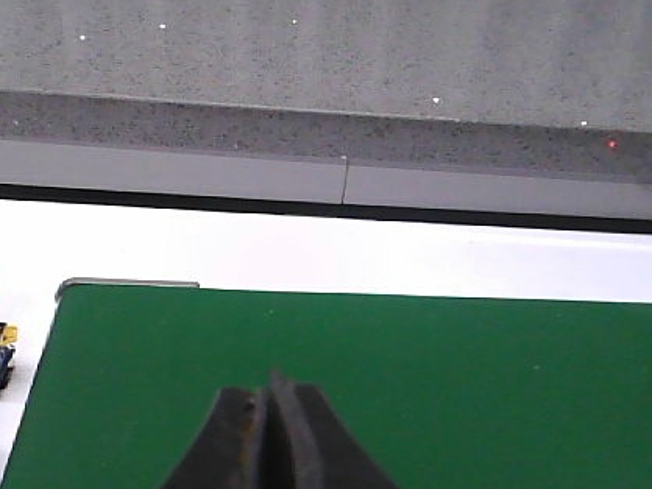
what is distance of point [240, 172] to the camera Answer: 61.1 centimeters.
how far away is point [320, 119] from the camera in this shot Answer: 57.8 centimeters.
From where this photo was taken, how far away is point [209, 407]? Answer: 36.3 centimeters.
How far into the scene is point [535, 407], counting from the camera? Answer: 38.6 centimeters.
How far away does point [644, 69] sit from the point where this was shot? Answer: 69.2 centimeters.
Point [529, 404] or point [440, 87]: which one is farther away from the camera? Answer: Point [440, 87].
